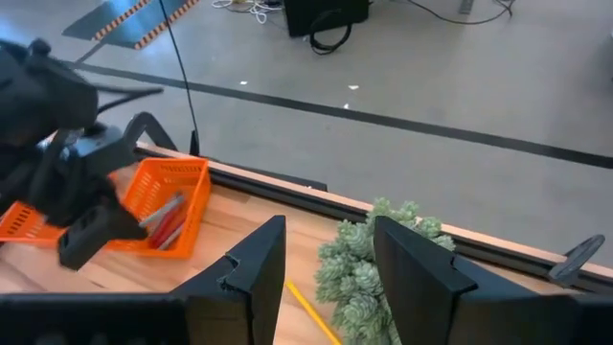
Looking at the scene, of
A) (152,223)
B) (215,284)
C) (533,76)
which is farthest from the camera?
(533,76)

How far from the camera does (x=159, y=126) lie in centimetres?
62.3

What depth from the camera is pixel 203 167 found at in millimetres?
462

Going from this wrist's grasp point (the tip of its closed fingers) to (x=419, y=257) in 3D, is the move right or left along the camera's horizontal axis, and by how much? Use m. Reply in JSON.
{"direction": "right", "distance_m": 0.017}

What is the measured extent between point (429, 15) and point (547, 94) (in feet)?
3.306

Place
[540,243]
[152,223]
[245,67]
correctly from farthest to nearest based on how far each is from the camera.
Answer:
1. [245,67]
2. [540,243]
3. [152,223]

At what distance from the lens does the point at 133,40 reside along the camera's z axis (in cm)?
254.0

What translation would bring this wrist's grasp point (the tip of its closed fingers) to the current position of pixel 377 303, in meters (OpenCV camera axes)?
(0.054, 0.094, 0.161)

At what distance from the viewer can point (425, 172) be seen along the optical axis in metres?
1.450

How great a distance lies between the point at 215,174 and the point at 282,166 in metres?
1.068

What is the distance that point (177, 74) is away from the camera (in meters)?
2.185

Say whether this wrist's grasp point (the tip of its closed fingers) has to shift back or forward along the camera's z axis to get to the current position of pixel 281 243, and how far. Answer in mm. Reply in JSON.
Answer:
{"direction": "back", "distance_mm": 20}

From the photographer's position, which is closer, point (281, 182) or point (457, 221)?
point (281, 182)

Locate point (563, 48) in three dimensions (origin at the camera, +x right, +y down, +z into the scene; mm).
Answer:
(1561, -755, 1851)

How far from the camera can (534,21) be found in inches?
80.57

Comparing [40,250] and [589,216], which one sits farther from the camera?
[589,216]

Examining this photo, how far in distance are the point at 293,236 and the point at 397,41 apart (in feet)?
6.653

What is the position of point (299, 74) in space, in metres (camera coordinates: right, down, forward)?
(-0.031, -0.646, 2.015)

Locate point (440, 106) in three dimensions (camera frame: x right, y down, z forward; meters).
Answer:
(0.742, -0.366, 1.690)

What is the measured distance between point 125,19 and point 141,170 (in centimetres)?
301.5

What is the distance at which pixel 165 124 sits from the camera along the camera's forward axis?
6.136 ft

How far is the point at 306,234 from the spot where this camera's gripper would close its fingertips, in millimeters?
342

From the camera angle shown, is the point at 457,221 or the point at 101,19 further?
the point at 101,19

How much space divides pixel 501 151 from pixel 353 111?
2.491 feet

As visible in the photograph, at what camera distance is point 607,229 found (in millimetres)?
1209

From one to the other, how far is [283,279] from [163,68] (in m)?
2.513

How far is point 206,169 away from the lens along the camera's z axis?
1.514 feet
